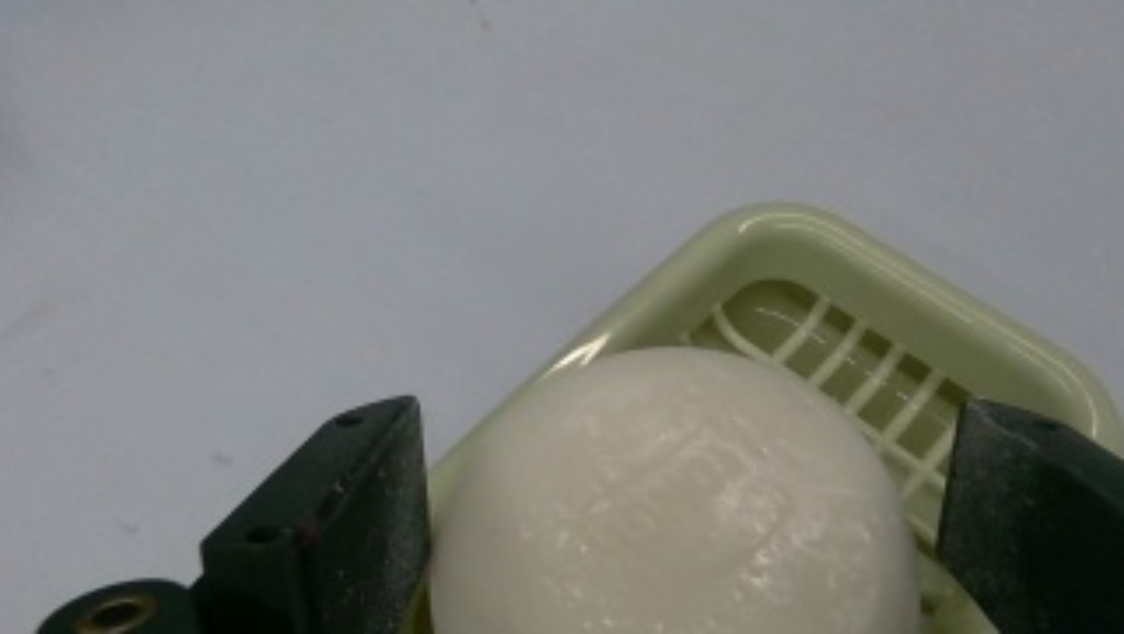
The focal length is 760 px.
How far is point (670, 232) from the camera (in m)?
0.19
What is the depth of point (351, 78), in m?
0.23
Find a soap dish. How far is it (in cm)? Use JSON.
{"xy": [779, 288], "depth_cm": 15.8}
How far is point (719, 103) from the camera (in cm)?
21.5
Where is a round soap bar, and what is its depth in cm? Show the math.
Pixel: (670, 590)
Endpoints: (432, 593), (915, 593)
Apparent size = 915 - 432 = 483 px
Real size ~ 6.2 cm
Depth = focal length * real size / apparent size = 760 * 6.2 / 483 = 9.8 cm
